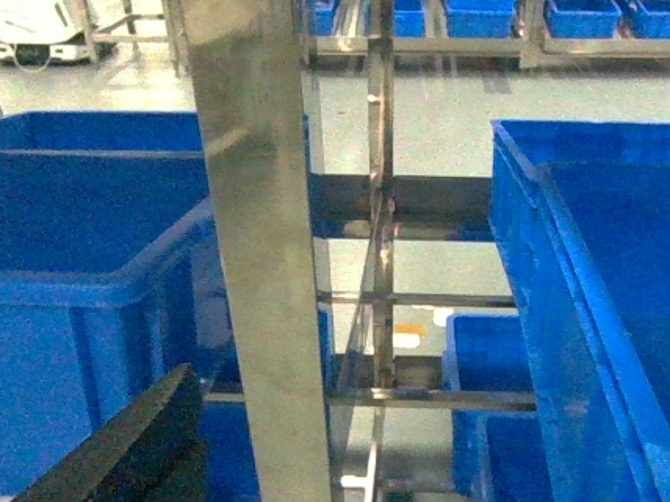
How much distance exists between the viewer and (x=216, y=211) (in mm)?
245

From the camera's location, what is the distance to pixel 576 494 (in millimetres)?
360

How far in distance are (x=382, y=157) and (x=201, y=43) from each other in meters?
0.82

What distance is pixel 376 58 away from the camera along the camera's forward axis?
3.055ft

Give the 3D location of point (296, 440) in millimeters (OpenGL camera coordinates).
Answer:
(-17, -89, -305)

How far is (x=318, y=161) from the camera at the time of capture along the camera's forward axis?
255 millimetres

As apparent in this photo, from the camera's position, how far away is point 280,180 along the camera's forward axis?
9.22 inches

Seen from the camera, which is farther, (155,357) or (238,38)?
(155,357)

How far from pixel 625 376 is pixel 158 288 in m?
0.29

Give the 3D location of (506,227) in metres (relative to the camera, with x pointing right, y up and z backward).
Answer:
(0.206, 0.028, -0.747)

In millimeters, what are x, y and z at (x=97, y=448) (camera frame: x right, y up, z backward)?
(-29, -24, -82)

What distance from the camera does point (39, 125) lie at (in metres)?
1.11

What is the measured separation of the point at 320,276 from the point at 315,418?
7.1 centimetres

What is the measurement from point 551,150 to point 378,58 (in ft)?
1.04

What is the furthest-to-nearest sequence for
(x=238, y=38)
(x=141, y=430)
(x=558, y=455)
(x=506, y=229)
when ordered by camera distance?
(x=506, y=229)
(x=558, y=455)
(x=238, y=38)
(x=141, y=430)

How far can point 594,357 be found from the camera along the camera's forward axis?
1.065 ft

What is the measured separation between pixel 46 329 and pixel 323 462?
197 mm

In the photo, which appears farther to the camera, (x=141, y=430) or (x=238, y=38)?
(x=238, y=38)

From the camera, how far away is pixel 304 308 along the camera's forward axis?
0.26 m

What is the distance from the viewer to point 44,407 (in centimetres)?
43.3

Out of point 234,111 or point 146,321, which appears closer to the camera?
point 234,111

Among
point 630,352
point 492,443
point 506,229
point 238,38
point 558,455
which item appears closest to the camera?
point 238,38
